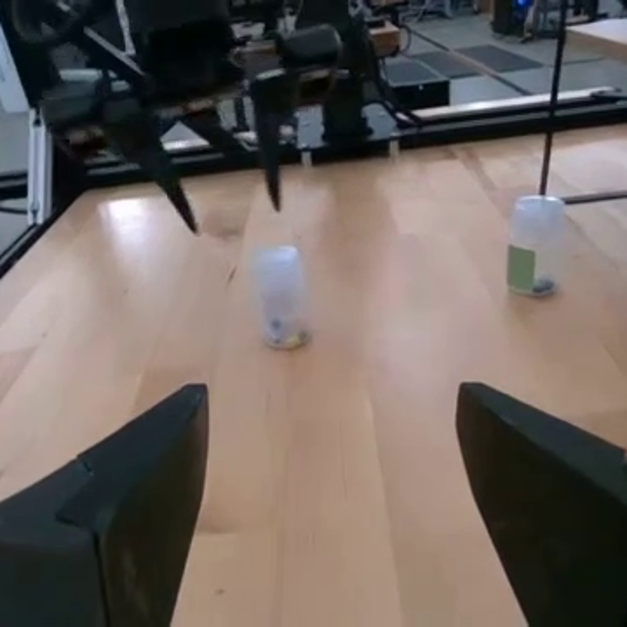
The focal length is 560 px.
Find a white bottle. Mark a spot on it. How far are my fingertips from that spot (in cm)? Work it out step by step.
Where the fingertips would meet: pixel (343, 409), depth ~ 10.9 cm
White bottle: pixel (533, 260), depth ~ 37.2 cm
Forward = object depth - fingertip depth = 37.2 - 10.9 = 26.3 cm
Right of the fingertips ~ 15.2 cm
Down from the fingertips ~ -5.4 cm
Total distance = sqrt(forward**2 + right**2 + down**2) = sqrt(26.3**2 + 15.2**2 + (-5.4)**2) = 30.9 cm
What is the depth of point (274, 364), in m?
0.360
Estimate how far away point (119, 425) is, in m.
0.328
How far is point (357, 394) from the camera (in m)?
0.324
